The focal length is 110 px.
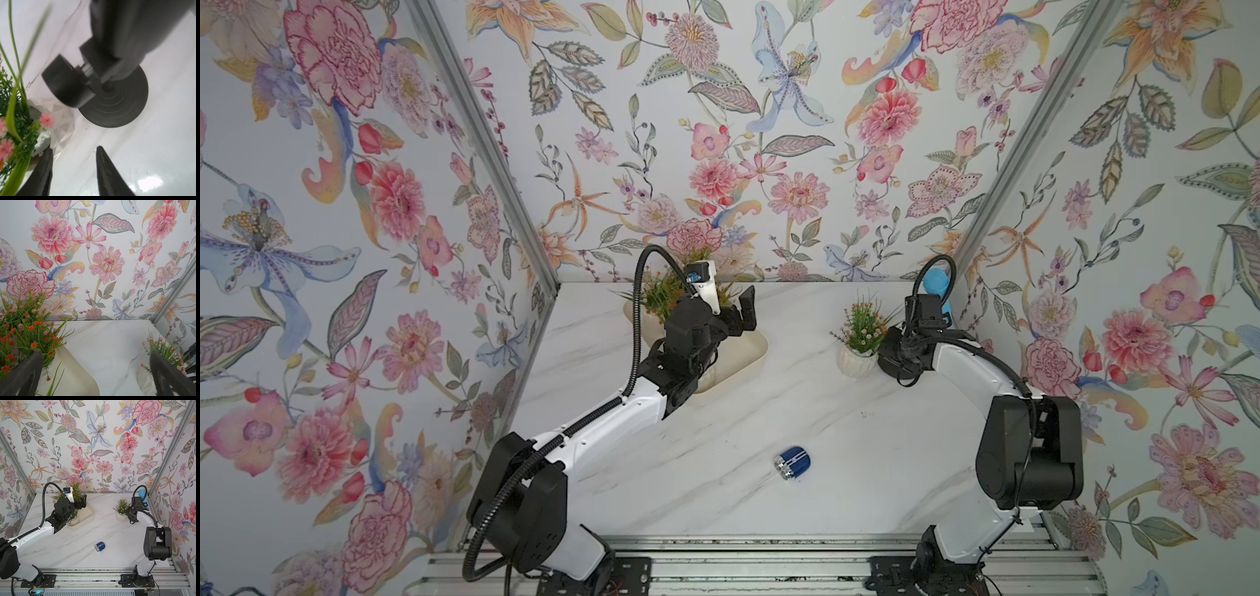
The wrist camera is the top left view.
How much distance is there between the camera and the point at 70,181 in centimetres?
18.6

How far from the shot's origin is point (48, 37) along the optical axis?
197 mm

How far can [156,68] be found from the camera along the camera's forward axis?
0.636 feet

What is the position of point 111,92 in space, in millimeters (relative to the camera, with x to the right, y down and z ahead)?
(18, -8, 172)

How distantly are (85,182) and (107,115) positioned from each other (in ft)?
0.37

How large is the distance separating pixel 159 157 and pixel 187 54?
0.482 ft

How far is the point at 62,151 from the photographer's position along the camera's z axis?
0.19 metres

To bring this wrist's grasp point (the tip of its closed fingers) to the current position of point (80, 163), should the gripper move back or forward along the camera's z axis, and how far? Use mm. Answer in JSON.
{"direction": "forward", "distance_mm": 93}

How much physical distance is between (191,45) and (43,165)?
241 mm

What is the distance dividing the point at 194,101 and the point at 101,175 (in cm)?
17.5

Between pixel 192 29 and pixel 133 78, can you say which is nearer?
pixel 133 78

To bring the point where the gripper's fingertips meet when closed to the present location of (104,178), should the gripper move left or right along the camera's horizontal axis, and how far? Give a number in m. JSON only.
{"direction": "right", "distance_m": 0.025}

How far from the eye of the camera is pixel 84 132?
0.19 m

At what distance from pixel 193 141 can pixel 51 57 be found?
0.25 m

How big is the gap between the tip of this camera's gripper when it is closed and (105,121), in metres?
0.09

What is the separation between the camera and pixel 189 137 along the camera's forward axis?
0.19 meters

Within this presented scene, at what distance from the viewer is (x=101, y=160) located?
8.3 centimetres

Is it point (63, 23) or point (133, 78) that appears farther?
point (63, 23)

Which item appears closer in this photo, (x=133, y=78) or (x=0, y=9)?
(x=133, y=78)

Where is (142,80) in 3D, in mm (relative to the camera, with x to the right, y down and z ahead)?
(62, -24, 176)

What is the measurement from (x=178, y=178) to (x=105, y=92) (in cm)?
14.9

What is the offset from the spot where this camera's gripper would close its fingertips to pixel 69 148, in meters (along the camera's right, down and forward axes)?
(-0.029, 0.035, 0.094)

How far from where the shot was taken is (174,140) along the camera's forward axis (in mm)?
189

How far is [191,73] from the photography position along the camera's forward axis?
0.633 feet
